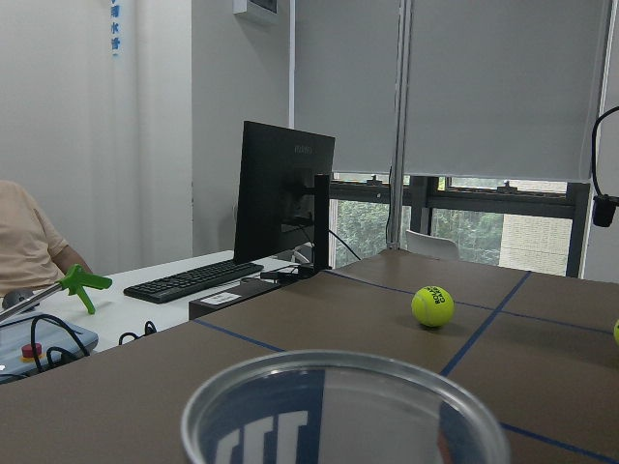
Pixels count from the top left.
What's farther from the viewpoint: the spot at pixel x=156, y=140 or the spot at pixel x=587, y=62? spot at pixel x=156, y=140
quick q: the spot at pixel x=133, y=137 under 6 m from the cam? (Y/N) Y
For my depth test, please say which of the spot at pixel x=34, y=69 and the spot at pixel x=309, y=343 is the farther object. spot at pixel x=34, y=69
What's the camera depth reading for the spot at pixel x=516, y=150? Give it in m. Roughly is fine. 2.5
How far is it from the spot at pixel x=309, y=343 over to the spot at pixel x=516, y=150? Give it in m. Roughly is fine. 2.1
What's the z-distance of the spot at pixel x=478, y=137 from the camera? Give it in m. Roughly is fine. 2.6
